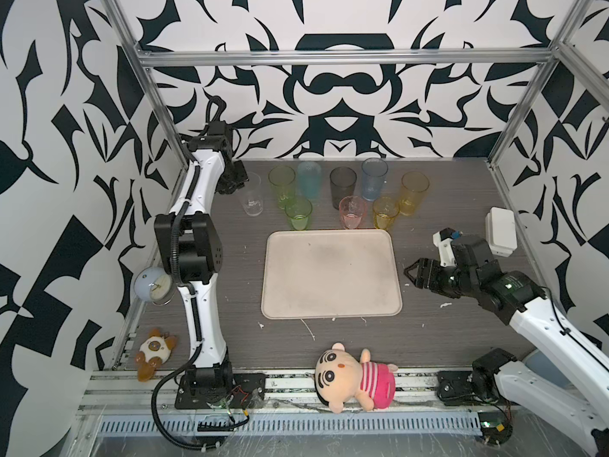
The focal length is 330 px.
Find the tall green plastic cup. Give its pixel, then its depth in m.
(282, 178), 1.001 m
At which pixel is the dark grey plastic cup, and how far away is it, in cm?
(342, 179), 101.5 cm
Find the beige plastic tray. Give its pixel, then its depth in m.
(330, 273), 0.941 m
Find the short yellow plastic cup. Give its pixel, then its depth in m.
(385, 209), 1.046 m
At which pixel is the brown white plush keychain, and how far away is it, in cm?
(156, 349), 78.2 cm
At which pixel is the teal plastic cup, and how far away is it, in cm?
(309, 173), 110.3 cm
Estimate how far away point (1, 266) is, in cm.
56.7
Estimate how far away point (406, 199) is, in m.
1.024
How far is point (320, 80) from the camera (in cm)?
103.7
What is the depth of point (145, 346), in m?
0.791
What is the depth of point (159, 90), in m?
1.048
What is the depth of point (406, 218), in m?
1.094
